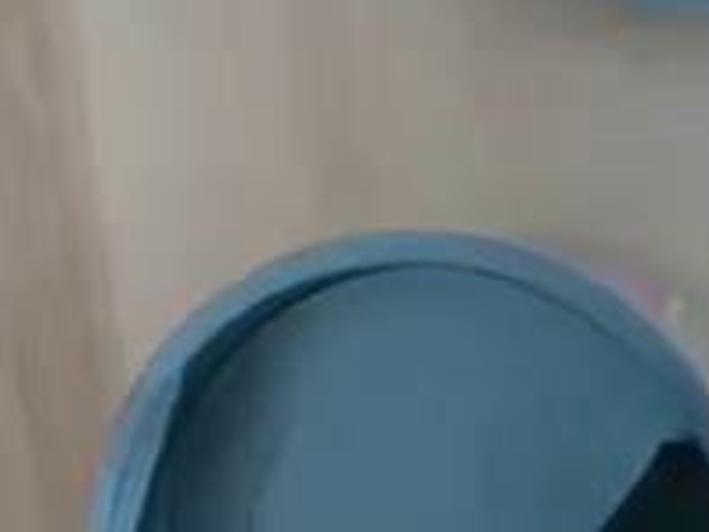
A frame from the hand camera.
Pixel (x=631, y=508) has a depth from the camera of 9 centimetres.
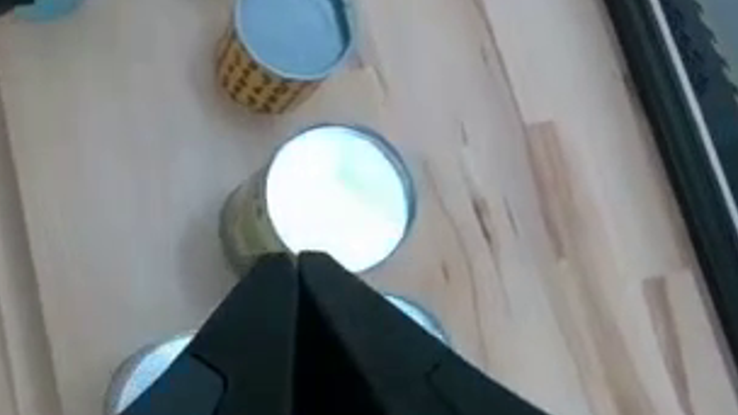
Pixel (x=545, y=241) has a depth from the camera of 54 centimetres.
